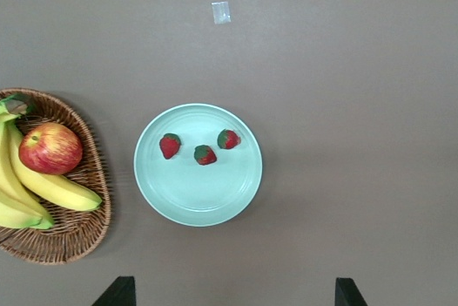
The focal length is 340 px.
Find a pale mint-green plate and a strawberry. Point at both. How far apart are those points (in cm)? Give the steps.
Pale mint-green plate: at (194, 194), depth ≈ 55.7 cm
Strawberry: at (171, 142), depth ≈ 51.0 cm
Offset across the image ≈ 8.8 cm
Depth offset = 55.7 - 51.0 = 4.7 cm
Straight-line distance = sqrt(offset across the image^2 + depth offset^2) = sqrt(8.8^2 + 4.7^2) = 10.0 cm
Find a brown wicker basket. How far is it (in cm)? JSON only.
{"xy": [77, 232], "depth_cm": 55.2}
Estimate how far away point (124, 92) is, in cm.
52.2
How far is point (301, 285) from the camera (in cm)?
60.4
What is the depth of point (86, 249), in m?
0.540
